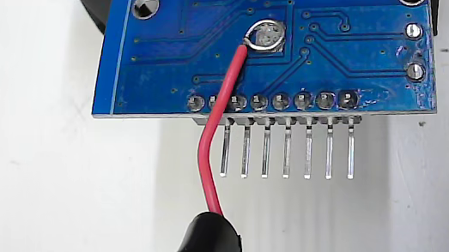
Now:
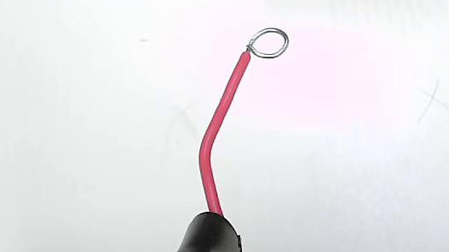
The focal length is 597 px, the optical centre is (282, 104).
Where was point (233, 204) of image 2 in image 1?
out of view
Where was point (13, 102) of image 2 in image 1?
out of view
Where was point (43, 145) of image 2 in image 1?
out of view
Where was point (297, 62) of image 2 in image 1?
out of view
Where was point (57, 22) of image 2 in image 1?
out of view
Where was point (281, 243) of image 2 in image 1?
out of view
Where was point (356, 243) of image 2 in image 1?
out of view
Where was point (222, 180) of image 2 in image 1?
out of view
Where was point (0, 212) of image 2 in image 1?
out of view
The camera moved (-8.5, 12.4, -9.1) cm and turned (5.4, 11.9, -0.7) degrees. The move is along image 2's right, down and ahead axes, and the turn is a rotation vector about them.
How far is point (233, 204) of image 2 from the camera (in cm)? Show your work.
Match in image 1: out of view, so can't triangulate
Depth by eye: about 23.9 cm
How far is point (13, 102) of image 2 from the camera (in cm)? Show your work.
Match in image 1: out of view, so can't triangulate
Depth by eye: about 26.2 cm
